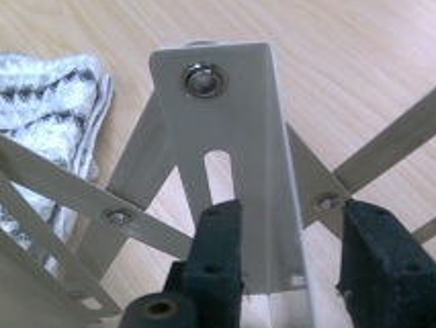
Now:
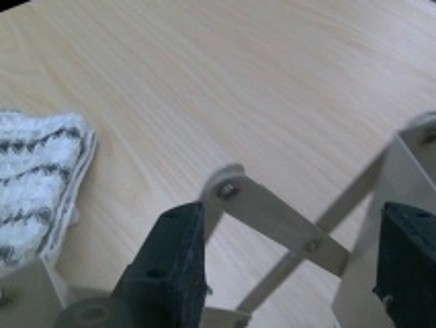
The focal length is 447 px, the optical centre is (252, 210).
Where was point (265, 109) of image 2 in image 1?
[316, 61]
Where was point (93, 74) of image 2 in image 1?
[121, 16]
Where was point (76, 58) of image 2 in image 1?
out of view
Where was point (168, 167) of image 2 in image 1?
hidden
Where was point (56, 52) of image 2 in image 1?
out of view
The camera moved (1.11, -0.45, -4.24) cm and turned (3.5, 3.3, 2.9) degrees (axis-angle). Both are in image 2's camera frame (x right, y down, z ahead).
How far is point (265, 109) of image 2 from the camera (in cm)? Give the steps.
In image 1: (316, 61)
Lens distortion: small
With the camera's turn undone = (316, 61) rotated by (-3.5, -3.3, -2.9) degrees = (282, 89)
Parallax in y = 89 - 109 = -20 px
Pixels from centre = 89 - 210 = -121 px
Depth = (focal length * move down - pixels from centre * move ahead) / parallax = (447 * (-0.45) - (-121) * (-4.24)) / (-20) = (-201.15 - 513.04) / (-20) = -714.19 / (-20) = 35.7 cm
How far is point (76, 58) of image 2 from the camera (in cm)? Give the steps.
In image 1: out of view, so can't triangulate
Depth by eye: about 39.0 cm
